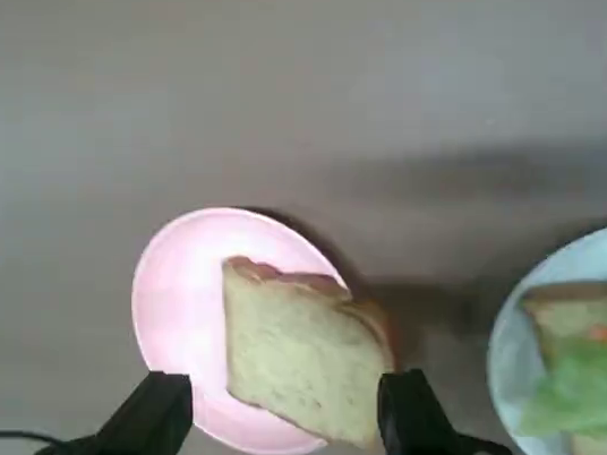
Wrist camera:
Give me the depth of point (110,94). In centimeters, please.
Roughly 35.8 centimeters from the viewpoint.
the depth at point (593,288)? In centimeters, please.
Maybe 23.9 centimeters.
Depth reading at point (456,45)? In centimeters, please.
Looks like 25.4 centimeters.
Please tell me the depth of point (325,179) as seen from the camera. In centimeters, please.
I'd estimate 30.3 centimeters.
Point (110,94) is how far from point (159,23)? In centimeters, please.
My estimate is 7.2 centimeters.
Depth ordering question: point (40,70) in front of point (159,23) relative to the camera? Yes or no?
no
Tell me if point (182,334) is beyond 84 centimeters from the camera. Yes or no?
no
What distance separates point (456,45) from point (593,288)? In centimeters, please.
About 15.9 centimeters.
